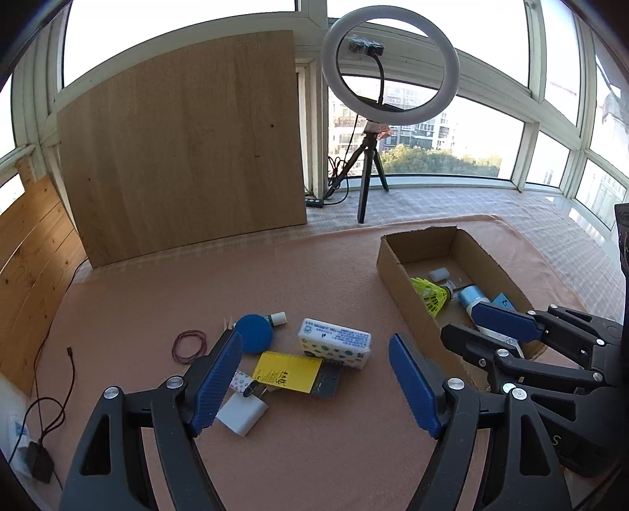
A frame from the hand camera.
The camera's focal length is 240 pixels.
depth from camera for the spot at x=380, y=334
I need it in mm. A rough figure will do. Tell me briefly.
301mm or so.
what is distance of the tissue pack to the camera
I need it in mm. A rough figure will do. Answer in a sentence. Write N/A for anything that's not in the picture.
The tissue pack sits about 237mm away.
The spot at x=156, y=407 is how far from the camera? I need it in mm. A rough figure will do. Answer in a sentence.
That's 56mm.
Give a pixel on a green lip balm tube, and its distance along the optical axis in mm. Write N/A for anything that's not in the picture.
N/A
Need to know the nearer one: the blue round puff or the spot at x=134, y=243. Answer in a sentence. Write N/A for anything that's not in the picture.
The closer one is the blue round puff.
Give me the depth of the yellow card. I need it in mm. A rough figure will do. Tell me briefly. Write N/A for anything that's not in the picture.
Roughly 245mm from the viewpoint.
